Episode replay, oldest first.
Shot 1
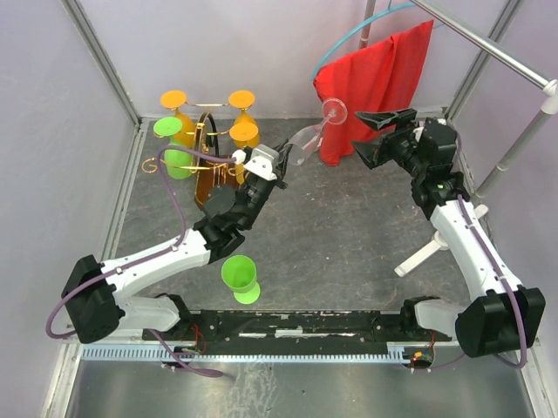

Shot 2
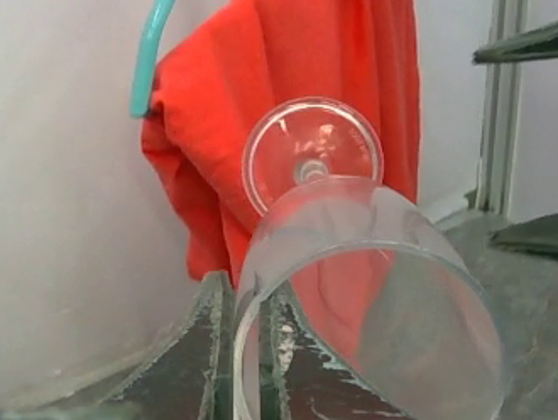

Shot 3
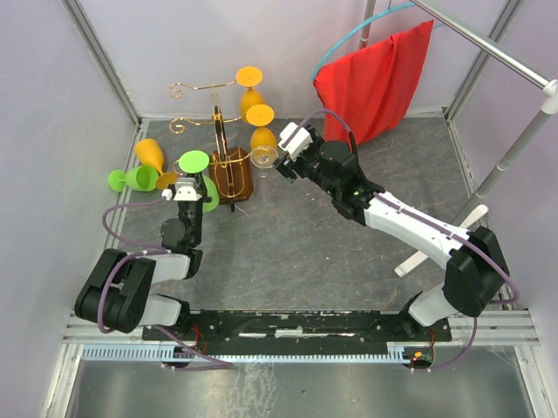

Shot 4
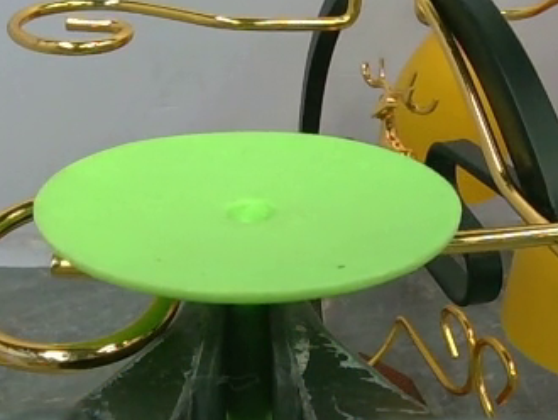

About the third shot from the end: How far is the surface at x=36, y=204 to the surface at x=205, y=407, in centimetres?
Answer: Straight line: 53.9cm.
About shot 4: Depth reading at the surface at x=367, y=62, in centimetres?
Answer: Somewhere near 52.2cm.
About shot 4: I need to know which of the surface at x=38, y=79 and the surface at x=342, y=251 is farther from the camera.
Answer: Farther: the surface at x=38, y=79
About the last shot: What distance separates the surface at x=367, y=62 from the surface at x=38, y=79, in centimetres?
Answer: Roughly 26.9cm in a straight line.
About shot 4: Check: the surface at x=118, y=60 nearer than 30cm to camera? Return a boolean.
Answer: false
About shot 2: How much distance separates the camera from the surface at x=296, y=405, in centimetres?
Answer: I'd estimate 7.9cm.
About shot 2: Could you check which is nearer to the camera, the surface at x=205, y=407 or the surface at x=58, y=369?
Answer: The nearer one is the surface at x=205, y=407.
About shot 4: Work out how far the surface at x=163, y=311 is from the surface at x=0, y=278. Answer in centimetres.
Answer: ~50.7cm
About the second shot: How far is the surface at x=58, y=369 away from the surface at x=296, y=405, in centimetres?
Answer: Estimated: 62.8cm.
